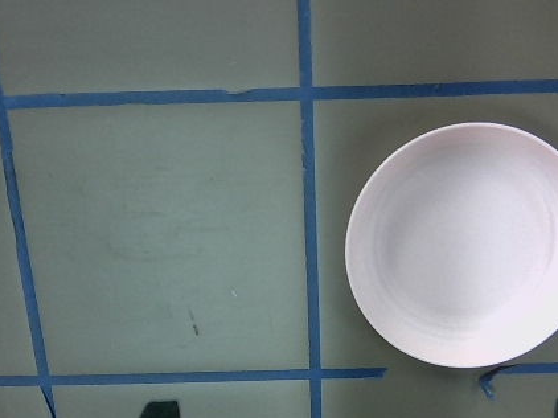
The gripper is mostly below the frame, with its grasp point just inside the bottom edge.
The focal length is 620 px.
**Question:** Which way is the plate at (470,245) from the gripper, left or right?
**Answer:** right

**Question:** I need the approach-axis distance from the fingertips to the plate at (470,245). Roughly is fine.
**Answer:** 35 cm

